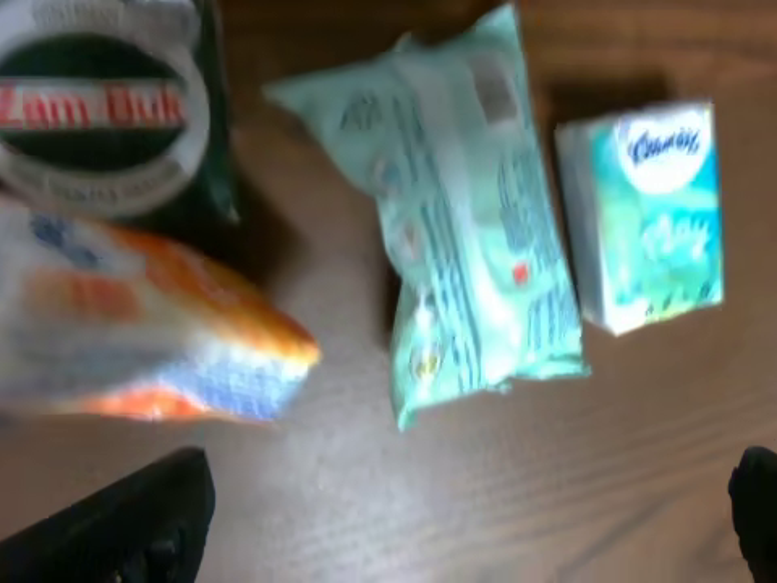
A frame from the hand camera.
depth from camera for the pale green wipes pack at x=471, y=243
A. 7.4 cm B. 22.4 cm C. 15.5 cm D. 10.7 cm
C
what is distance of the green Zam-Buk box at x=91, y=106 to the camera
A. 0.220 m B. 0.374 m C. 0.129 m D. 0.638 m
C
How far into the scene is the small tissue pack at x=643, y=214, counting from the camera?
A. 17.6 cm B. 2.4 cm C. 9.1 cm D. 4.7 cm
A
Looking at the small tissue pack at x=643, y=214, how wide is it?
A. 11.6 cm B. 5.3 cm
B
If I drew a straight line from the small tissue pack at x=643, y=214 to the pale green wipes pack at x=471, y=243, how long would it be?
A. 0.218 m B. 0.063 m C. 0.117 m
B
